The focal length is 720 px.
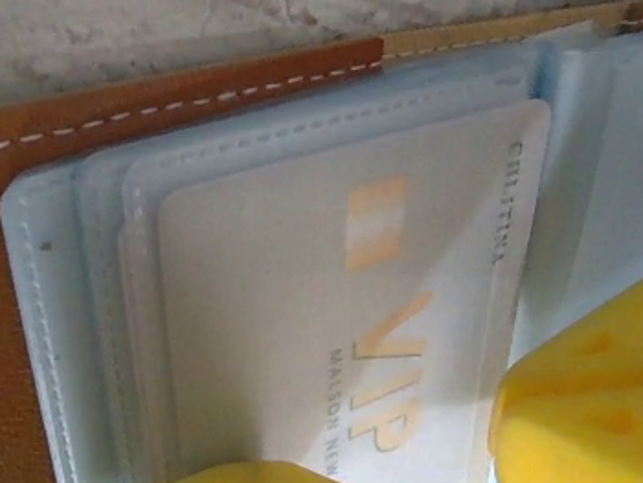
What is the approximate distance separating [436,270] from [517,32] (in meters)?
0.03

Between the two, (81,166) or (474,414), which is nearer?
(81,166)

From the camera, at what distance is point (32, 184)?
0.217 ft

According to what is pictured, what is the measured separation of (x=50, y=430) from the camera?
79mm

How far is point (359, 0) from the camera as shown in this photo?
0.278ft

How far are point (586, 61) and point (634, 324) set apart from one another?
3.7 centimetres

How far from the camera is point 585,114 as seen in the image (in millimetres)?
104

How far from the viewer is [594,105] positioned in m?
0.10

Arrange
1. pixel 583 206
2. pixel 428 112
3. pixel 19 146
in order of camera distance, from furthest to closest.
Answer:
pixel 583 206 > pixel 428 112 > pixel 19 146

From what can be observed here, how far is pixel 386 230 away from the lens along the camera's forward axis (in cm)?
8.9

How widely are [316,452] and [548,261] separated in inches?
1.80

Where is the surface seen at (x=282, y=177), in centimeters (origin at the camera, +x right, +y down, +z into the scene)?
(-0.4, -0.7, 7.8)

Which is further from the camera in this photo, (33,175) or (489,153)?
(489,153)

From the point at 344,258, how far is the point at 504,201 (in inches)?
1.04

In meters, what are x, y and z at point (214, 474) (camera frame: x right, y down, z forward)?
(-0.013, 0.028, 0.084)

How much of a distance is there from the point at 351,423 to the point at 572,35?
0.202ft

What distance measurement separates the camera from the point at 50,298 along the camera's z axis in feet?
0.23

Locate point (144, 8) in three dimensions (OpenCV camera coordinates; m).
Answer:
(-0.018, -0.023, 0.070)

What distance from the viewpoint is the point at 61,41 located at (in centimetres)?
6.6

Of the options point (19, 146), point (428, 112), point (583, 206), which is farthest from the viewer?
point (583, 206)

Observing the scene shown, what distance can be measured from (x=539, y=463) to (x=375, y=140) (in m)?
0.05

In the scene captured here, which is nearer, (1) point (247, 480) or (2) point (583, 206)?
(1) point (247, 480)

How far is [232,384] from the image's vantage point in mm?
86
